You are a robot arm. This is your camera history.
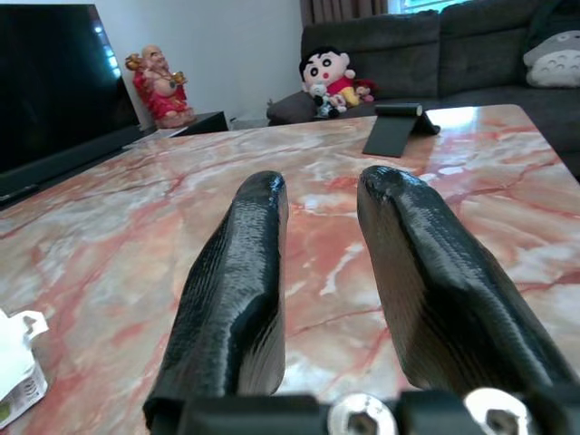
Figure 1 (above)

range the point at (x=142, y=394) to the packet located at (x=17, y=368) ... 92mm
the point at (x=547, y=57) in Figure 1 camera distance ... 1460mm
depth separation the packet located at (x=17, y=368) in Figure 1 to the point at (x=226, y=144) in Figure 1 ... 529mm
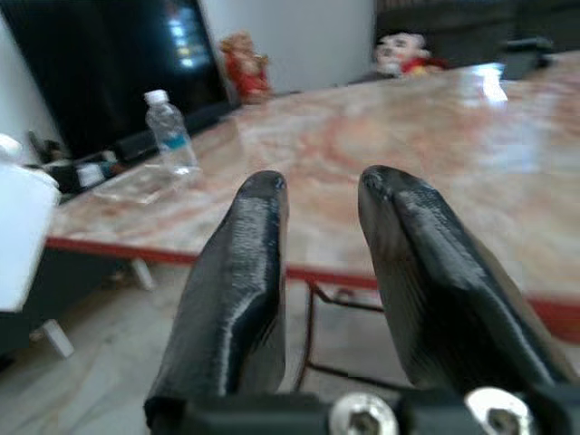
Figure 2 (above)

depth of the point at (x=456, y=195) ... 372mm
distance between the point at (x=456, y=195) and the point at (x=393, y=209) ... 336mm
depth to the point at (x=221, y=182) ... 597mm
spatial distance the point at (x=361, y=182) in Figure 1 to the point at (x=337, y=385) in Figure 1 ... 164mm
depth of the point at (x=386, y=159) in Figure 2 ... 509mm
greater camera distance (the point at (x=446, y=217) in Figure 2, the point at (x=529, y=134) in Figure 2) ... the point at (x=529, y=134) in Figure 2
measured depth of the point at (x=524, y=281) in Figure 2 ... 244mm
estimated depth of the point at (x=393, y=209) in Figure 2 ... 72mm
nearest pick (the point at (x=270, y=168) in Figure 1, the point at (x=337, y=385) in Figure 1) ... the point at (x=337, y=385) in Figure 1
